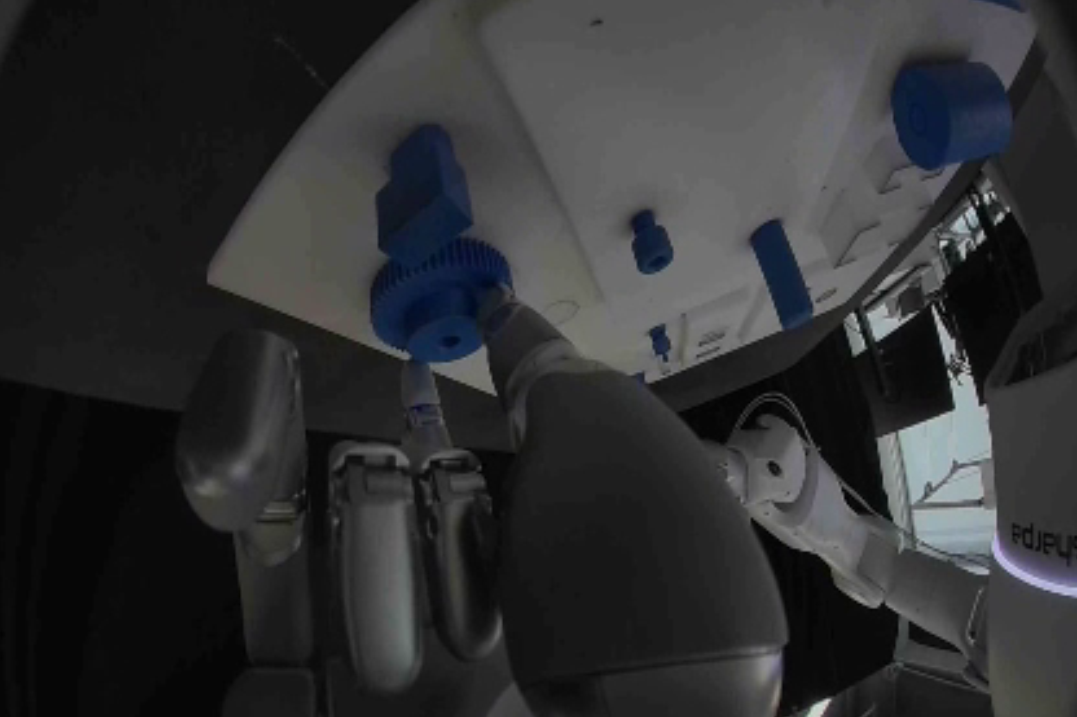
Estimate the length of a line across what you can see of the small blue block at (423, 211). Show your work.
Actual span ≈ 2.8 cm
Endpoints: (418, 131), (427, 257)
Span in the image = sqrt((427 - 418)^2 + (257 - 131)^2) = 126 px
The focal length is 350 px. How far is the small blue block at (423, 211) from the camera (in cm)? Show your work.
Depth = focal length * actual span / span in the image = 350 * 2.8 / 126 = 7.8 cm
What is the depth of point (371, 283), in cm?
13.0
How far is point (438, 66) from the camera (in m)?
0.065
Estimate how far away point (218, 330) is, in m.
0.130
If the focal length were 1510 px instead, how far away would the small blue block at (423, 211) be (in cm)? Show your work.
Depth = focal length * actual span / span in the image = 1510 * 2.8 / 126 = 33.6 cm
